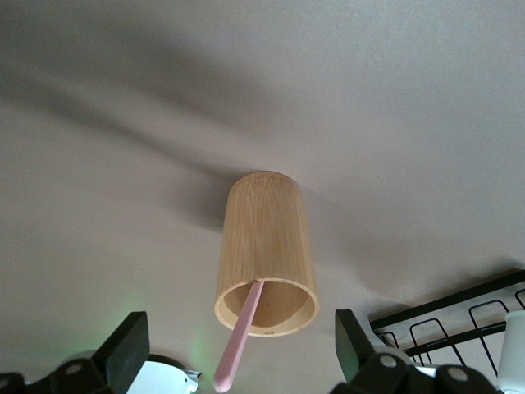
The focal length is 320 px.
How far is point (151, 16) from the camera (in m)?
0.219
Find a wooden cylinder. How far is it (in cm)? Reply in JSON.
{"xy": [265, 251], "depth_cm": 23.2}
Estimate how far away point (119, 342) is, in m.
0.120
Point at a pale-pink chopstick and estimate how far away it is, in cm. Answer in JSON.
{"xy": [240, 336], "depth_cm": 16.4}
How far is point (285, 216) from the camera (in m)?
0.267
